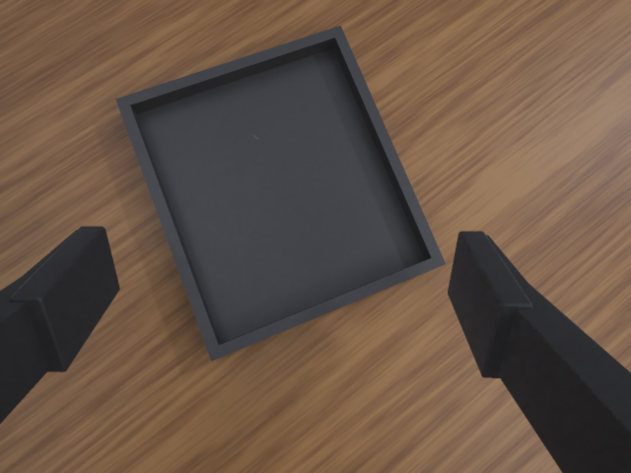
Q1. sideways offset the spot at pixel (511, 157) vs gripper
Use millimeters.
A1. Just about 89 millimeters to the right.

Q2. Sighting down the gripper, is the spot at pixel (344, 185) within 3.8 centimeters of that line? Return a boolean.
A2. True

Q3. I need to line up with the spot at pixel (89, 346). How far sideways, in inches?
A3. Estimate: 2.8 inches to the left.

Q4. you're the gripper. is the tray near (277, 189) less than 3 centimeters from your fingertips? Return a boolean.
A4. False

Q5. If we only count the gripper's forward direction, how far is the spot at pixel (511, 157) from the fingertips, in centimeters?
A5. About 6.3 centimeters along the axis.

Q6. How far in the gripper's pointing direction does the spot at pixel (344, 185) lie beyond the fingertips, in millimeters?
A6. Roughly 47 millimeters.

